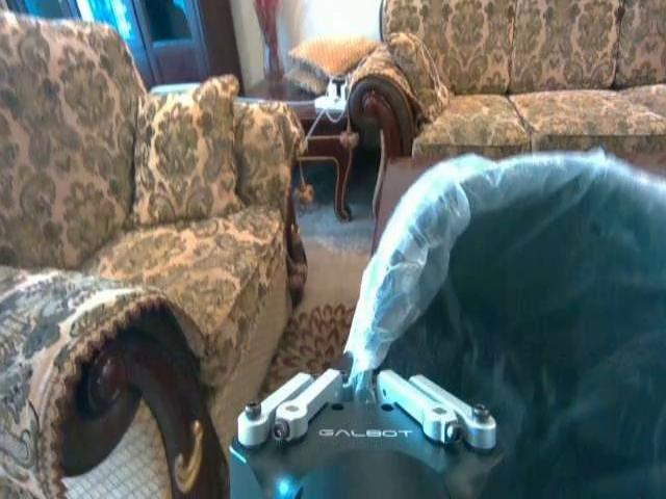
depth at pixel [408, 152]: 1.710 meters.
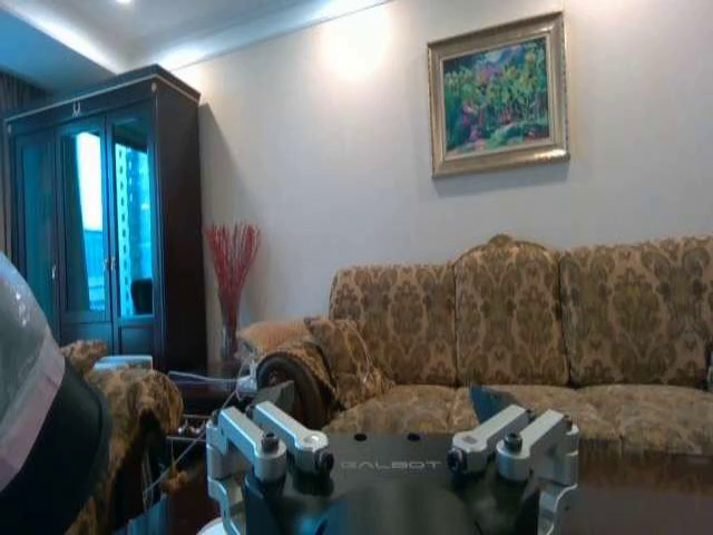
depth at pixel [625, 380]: 1.654 meters.
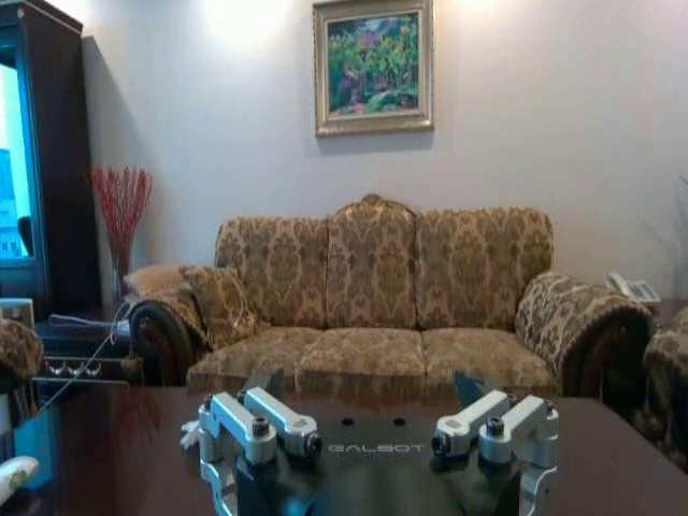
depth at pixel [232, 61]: 2.476 meters.
